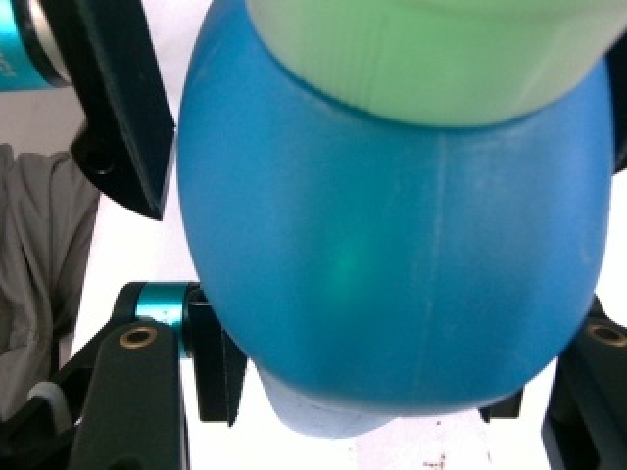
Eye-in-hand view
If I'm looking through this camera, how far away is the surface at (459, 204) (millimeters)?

45 mm.

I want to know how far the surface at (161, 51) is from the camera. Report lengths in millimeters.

397 mm.

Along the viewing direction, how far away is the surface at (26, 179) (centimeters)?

37.3 cm.

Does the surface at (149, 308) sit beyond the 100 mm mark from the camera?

No.

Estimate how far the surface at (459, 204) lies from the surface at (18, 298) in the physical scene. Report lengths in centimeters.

38.8 cm.

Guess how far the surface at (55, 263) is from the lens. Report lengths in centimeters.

37.0 cm.

